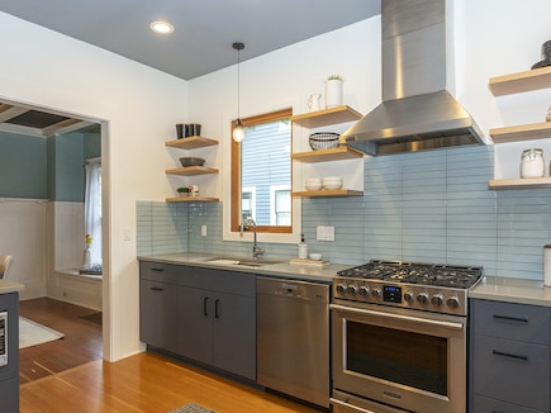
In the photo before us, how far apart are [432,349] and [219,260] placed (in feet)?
6.82

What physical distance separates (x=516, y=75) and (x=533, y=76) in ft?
0.28

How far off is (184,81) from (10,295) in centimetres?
286

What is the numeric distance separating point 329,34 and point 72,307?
16.8 ft

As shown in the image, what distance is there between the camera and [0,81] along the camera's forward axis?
110 inches

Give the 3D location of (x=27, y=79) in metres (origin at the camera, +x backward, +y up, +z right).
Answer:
(-2.96, 0.97, -1.91)

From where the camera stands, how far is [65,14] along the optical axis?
2904 mm

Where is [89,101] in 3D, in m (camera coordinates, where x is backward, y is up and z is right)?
(-3.37, 0.91, -1.63)

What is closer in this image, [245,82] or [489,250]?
[489,250]

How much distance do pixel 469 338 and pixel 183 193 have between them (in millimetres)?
3003

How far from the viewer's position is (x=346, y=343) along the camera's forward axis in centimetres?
232

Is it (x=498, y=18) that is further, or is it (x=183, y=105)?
(x=183, y=105)

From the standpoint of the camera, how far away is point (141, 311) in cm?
366

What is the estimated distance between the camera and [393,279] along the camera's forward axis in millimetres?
2182

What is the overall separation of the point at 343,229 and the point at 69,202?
5.24 metres

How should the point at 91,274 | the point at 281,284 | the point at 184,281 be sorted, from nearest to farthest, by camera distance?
the point at 281,284, the point at 184,281, the point at 91,274

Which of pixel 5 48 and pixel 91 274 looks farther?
pixel 91 274

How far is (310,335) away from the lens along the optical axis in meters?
2.50

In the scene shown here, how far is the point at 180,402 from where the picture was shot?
2672 mm

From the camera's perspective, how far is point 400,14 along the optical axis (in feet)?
8.44

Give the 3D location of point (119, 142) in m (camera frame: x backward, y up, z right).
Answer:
(-3.61, 0.60, -1.47)

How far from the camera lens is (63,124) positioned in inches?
232

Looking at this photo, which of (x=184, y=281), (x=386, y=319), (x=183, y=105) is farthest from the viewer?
(x=183, y=105)
